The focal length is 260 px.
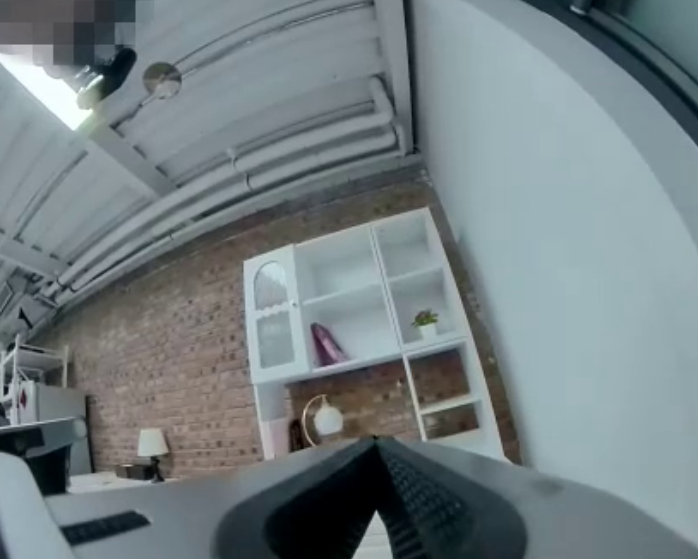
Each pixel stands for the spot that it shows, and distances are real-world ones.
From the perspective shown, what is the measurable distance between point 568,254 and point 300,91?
1.73 meters

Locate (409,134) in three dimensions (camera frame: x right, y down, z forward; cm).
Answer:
(37.9, -98.6, 163.0)

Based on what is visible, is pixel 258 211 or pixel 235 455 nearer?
pixel 235 455

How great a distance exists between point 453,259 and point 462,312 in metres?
0.51

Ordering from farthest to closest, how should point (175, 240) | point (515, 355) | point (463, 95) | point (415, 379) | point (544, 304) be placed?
point (175, 240) > point (415, 379) > point (515, 355) > point (463, 95) > point (544, 304)

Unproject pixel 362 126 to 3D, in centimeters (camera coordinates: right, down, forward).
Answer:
(6.0, -86.8, 138.2)

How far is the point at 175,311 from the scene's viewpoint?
69.84 inches

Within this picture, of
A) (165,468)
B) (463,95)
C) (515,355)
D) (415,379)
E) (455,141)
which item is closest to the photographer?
(463,95)

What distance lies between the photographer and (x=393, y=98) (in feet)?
4.75

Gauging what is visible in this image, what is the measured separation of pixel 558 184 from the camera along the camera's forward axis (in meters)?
0.46

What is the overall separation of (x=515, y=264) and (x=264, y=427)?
1.18 m

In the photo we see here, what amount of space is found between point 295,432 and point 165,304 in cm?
145.7

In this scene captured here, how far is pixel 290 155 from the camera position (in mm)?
1578

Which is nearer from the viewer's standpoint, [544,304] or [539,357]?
[544,304]

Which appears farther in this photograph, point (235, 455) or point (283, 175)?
point (283, 175)

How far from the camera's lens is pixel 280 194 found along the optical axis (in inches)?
72.70

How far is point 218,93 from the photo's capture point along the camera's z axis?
4.571ft

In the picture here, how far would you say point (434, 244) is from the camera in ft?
3.98

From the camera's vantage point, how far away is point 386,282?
1127 mm

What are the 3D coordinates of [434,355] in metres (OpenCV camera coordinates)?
(0.423, 0.376, 1.197)

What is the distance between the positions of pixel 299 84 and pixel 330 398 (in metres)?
1.86

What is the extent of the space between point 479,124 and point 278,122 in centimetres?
139.8

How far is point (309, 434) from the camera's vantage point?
121.9cm
